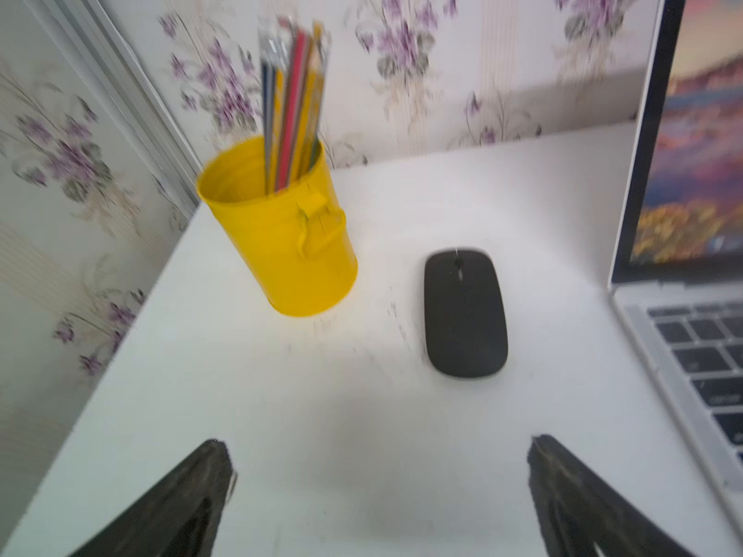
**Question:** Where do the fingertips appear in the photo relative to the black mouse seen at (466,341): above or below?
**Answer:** Below

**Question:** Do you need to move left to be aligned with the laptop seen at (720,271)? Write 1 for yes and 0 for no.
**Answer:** 0

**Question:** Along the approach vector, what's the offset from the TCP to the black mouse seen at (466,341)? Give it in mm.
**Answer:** 109 millimeters

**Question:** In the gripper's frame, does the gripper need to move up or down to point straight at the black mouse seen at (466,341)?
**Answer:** Down

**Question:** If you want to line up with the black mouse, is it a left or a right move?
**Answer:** Right

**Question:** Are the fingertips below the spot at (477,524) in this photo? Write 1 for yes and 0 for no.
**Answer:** 0

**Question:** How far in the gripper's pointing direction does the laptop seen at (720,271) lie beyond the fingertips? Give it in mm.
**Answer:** 133 millimeters

